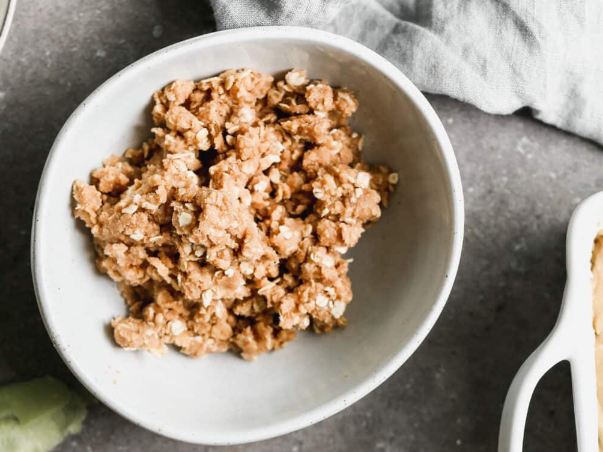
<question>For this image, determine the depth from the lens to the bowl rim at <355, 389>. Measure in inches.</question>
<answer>about 15.7 inches</answer>
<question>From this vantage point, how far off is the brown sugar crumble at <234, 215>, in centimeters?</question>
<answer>about 38.2 centimeters</answer>
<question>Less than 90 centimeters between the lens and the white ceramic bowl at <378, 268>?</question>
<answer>yes</answer>
